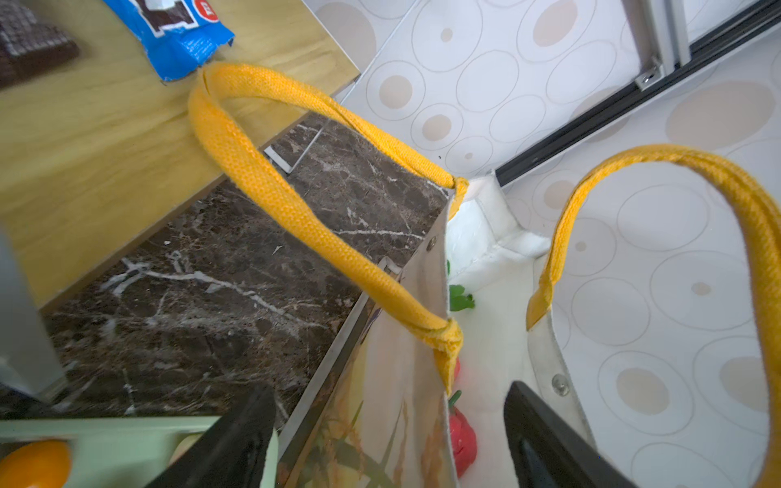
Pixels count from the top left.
Horizontal alignment with the red pepper at (462, 434) requires moving which way, left or right? -> right
How much do I need to move up or down, in my own frame, to center the gripper on the yellow woven fabric strap handle at (223, 80), in inches? Use signs: + is up. -> +3.8
For the yellow woven fabric strap handle at (223, 80), what's the left/right correction for the gripper, in inches? Count left as positive. -> +3.2
how much further forward from the gripper tips to the yellow woven fabric strap handle at (223, 80)
Give it in inches. -> 3.8
